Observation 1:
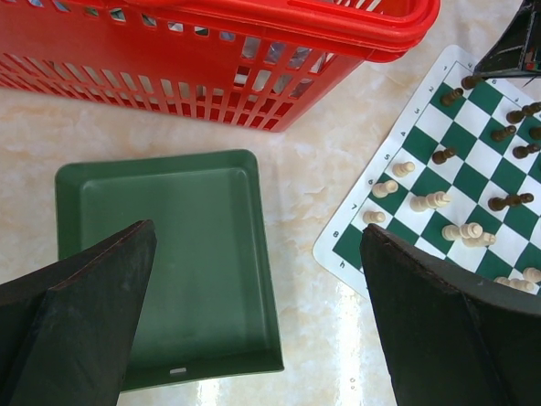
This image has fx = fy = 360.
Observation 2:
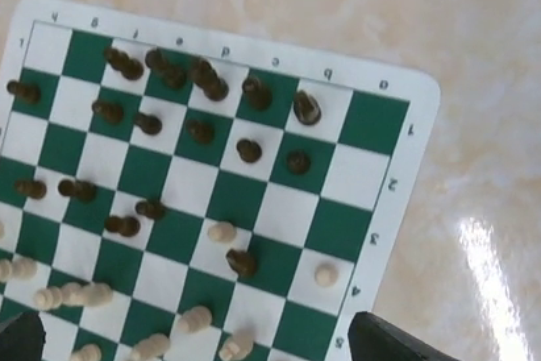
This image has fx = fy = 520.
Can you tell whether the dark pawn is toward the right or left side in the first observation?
right

